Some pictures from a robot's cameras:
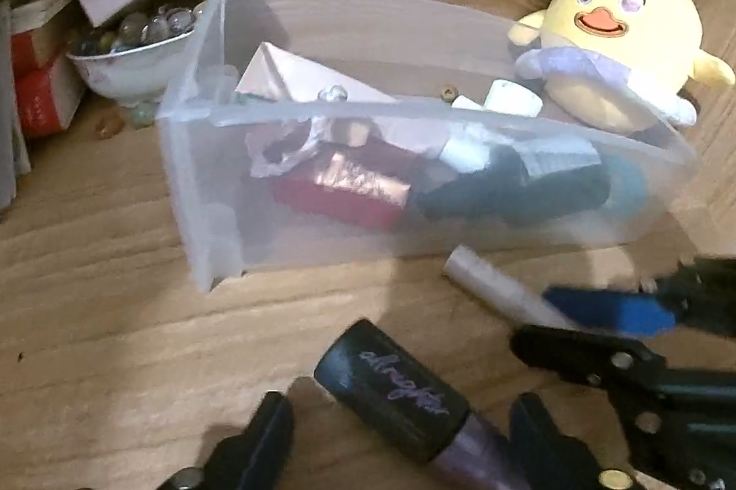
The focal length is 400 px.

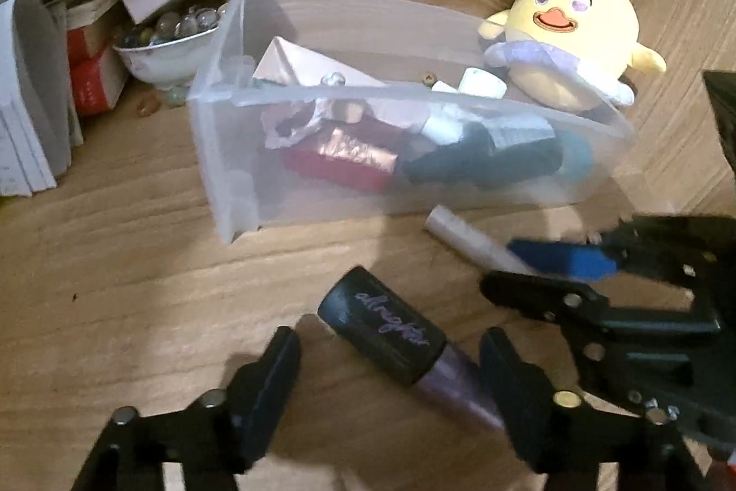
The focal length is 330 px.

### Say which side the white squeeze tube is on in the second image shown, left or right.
right

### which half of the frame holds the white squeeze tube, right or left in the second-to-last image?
right

